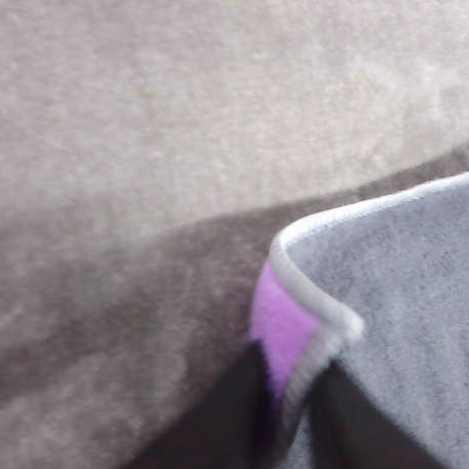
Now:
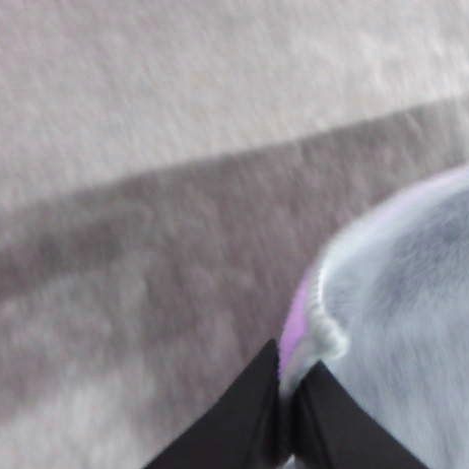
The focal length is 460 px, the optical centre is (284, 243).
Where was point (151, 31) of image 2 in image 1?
[197, 51]
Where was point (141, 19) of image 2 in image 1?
[186, 37]
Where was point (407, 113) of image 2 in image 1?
[465, 147]
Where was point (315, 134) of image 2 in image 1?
[373, 173]
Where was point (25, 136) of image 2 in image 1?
[44, 178]
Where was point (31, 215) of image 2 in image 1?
[48, 279]
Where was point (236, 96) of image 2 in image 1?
[289, 129]
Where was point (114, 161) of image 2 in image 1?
[150, 208]
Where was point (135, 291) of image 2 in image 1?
[171, 370]
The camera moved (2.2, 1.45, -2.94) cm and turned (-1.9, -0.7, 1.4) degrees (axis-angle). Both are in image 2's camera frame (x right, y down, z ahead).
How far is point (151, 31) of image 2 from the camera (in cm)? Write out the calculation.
Match in image 1: (197, 51)
Lens distortion: small
Without the rotation = (197, 51) rotated by (1.9, 0.7, -1.4) degrees = (197, 35)
Parallax in x = 197 - 151 = 46 px
Pixels from centre = 197 - 284 = -87 px
Depth = (focal length · move right - pixels from centre · move ahead) / parallax = (460 · 2.2 - (-87) · (-2.94)) / 46 = (1012 - 255.78) / 46 = 756.22 / 46 = 16.4 cm
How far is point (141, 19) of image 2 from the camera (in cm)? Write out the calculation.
Match in image 1: (186, 37)
Lens distortion: small
Without the rotation = (186, 37) rotated by (1.9, 0.7, -1.4) degrees = (185, 21)
Parallax in x = 185 - 141 = 44 px
Pixels from centre = 185 - 284 = -99 px
Depth = (focal length · move right - pixels from centre · move ahead) / parallax = (460 · 2.2 - (-99) · (-2.94)) / 44 = (1012 - 291.06) / 44 = 720.94 / 44 = 16.4 cm
